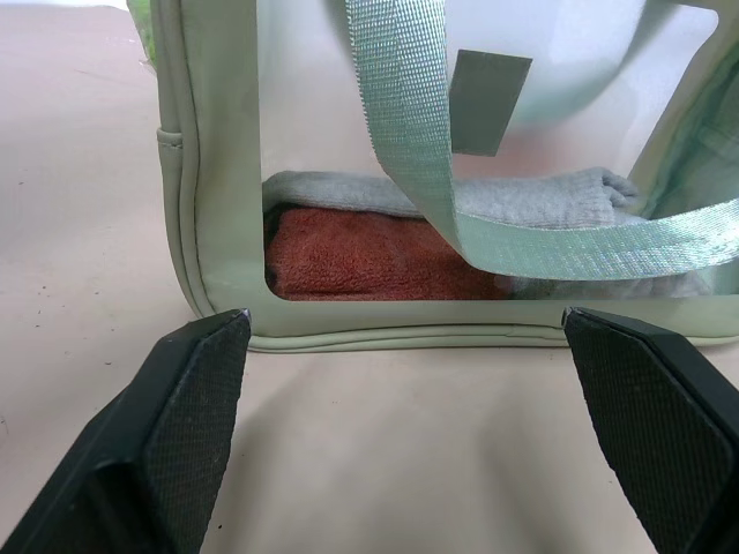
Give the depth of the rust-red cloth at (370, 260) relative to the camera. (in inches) Approx. 6.4in
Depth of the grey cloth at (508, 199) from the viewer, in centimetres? Approx. 17.3cm
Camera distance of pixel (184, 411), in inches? Approx. 2.6in
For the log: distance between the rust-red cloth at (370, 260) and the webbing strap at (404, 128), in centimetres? Approx. 6.3cm
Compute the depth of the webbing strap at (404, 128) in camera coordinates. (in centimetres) Approx. 10.8cm
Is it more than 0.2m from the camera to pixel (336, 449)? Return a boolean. False
